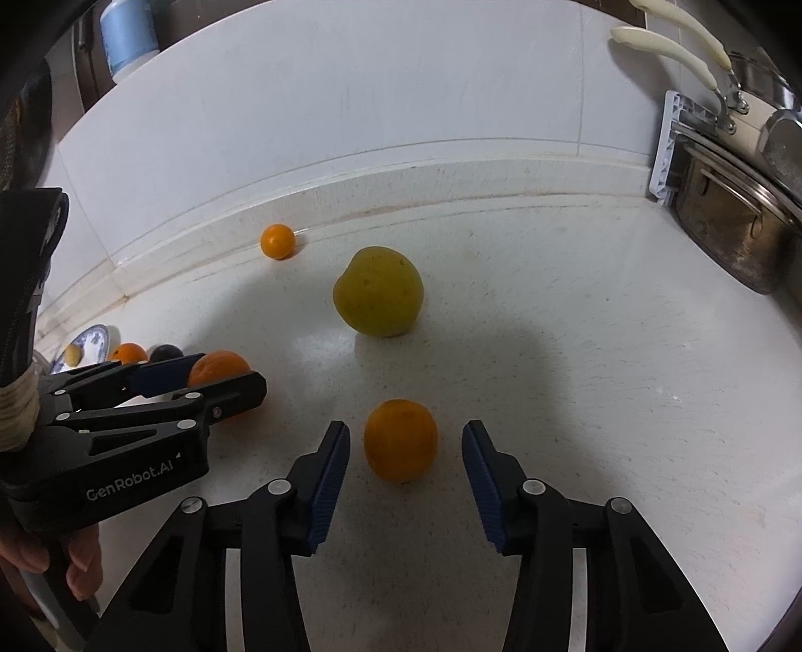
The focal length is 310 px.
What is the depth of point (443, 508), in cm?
11.7
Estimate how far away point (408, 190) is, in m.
0.271
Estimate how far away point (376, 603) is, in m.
0.092
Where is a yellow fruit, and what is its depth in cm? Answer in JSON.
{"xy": [380, 291], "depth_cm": 15.1}
